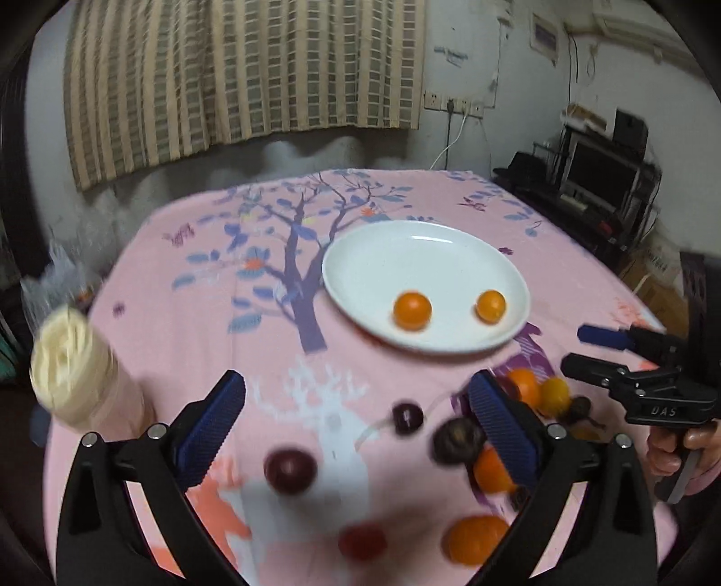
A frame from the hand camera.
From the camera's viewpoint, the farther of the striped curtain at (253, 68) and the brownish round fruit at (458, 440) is the striped curtain.
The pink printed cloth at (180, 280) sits thirty-four centimetres from the camera.
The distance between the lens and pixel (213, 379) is twenty-three centimetres.
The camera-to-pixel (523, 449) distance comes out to six centimetres.
